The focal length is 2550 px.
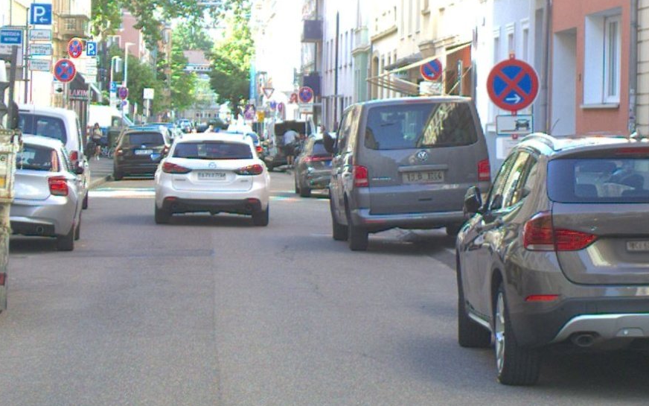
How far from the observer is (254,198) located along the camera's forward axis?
39.4 m

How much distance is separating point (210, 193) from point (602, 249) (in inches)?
967

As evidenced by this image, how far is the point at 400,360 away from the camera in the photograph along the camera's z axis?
17.1 metres

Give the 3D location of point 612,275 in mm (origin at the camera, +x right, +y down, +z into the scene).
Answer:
(1688, 422, 15070)

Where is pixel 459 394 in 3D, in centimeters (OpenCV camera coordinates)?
(80, 113, 1527)

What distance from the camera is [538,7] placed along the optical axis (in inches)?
1925

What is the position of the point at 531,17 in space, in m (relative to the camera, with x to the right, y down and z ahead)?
(4.05, -3.61, 50.13)

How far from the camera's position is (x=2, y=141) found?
75.6ft

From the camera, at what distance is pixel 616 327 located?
1503cm

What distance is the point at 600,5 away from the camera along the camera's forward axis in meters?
39.7

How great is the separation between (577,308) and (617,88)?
2435 cm

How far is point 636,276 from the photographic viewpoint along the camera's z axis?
15054 millimetres

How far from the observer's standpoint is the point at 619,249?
1509 cm

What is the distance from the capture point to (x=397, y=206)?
107 feet
